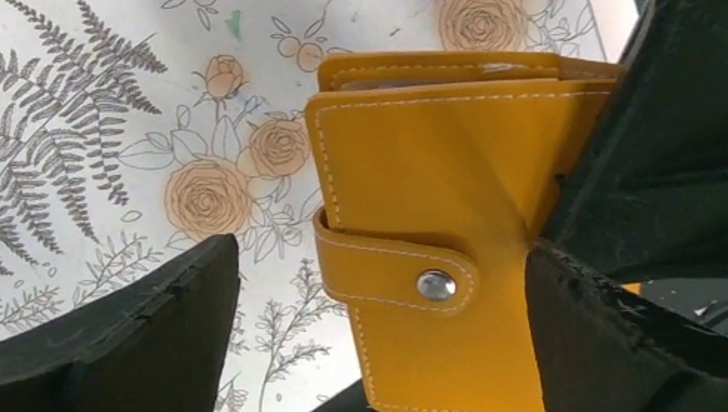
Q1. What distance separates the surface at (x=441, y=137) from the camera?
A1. About 14.5 cm.

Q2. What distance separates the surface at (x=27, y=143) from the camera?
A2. About 28.7 cm.

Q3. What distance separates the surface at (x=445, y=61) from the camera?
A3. About 14.8 cm.

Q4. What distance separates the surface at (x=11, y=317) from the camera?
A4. About 30.7 cm.

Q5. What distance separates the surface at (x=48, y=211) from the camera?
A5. About 29.5 cm.

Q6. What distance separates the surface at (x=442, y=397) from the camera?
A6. About 18.7 cm.

